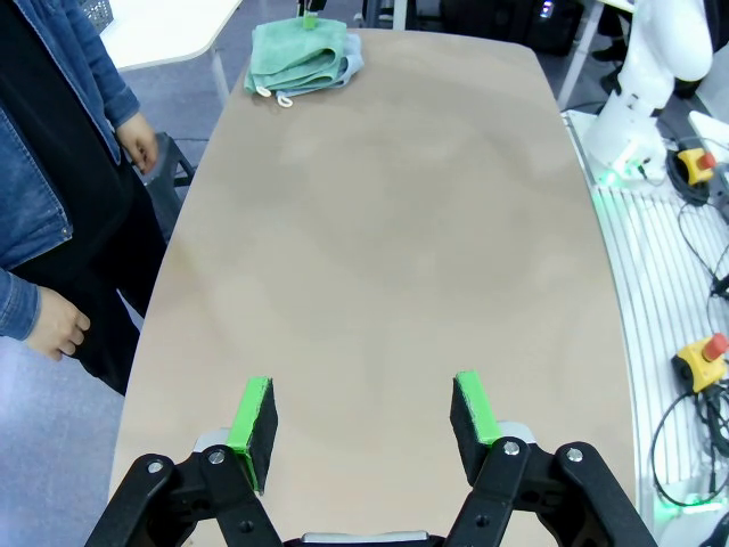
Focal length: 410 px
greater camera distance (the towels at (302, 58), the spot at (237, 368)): the towels at (302, 58)
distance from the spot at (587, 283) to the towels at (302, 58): 56.7 cm
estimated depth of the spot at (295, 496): 37.2 cm
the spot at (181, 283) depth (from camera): 48.8 cm
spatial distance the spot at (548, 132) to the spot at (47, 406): 183.5 cm
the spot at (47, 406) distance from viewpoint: 123.7 cm
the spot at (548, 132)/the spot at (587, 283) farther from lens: the spot at (548, 132)
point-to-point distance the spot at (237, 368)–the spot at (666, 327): 70.9 cm
